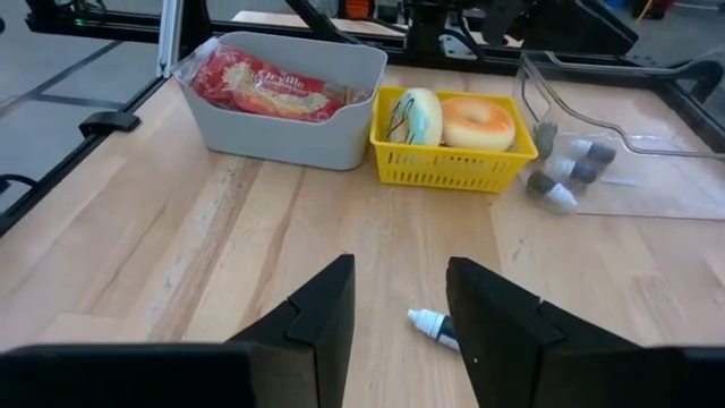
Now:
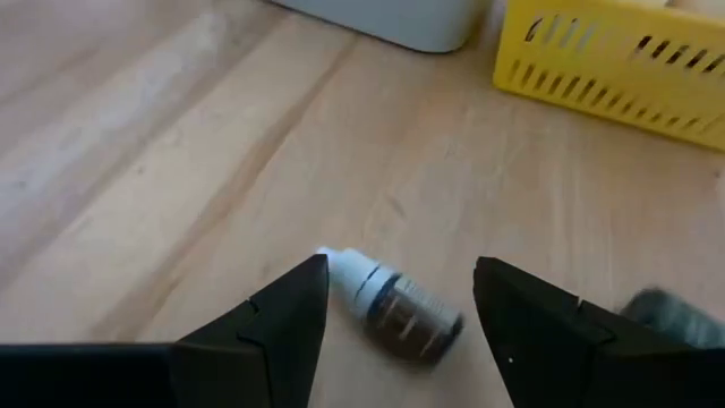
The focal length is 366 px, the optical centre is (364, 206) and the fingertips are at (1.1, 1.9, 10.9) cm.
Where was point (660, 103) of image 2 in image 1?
[457, 176]
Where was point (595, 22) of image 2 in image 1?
[414, 153]
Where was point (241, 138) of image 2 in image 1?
[264, 240]
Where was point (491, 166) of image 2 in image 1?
[387, 224]
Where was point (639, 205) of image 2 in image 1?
[456, 228]
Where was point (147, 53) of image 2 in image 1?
[195, 203]
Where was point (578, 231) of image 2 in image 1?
[430, 248]
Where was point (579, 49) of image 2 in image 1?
[412, 163]
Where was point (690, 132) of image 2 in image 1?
[474, 186]
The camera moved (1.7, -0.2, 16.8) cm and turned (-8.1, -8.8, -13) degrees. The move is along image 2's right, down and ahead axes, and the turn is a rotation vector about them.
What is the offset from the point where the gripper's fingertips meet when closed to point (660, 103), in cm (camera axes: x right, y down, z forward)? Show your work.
Same point in image 1: (457, 176)
Lens distortion: small
Without the rotation = (457, 176) rotated by (8.1, 8.8, 13) degrees = (533, 150)
Shift in x = 533 - 660 = -127 px
Pixels from centre = 533 - 364 = 169 px
Depth = (focal length × move right - pixels from centre × move ahead) / shift = (366 × 1.7 - 169 × 16.8) / (-127) = (622.2 - 2839.2) / (-127) = -2217 / (-127) = 17.5 cm
Right of the camera ≈ 14.4 cm
Down from the camera ≈ -5.0 cm
Offset = (right, down, depth) - fingertips = (14.4, -5.0, 17.5) - (1.1, 1.9, 10.9) = (13.3, -6.9, 6.6) cm
Would closing now pinch that exact spot? no
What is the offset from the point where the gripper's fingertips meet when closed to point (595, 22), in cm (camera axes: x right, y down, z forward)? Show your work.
Same point in image 1: (414, 153)
Lens distortion: small
Without the rotation = (414, 153) rotated by (8.1, 8.8, 13) degrees = (493, 116)
Shift in x = 493 - 595 = -102 px
Pixels from centre = 493 - 364 = 129 px
Depth = (focal length × move right - pixels from centre × move ahead) / shift = (366 × 1.7 - 129 × 16.8) / (-102) = (622.2 - 2167.2) / (-102) = -1545 / (-102) = 15.1 cm
Right of the camera ≈ 9.6 cm
Down from the camera ≈ -7.7 cm
Offset = (right, down, depth) - fingertips = (9.6, -7.7, 15.1) - (1.1, 1.9, 10.9) = (8.5, -9.6, 4.2) cm
Would closing now pinch that exact spot? no
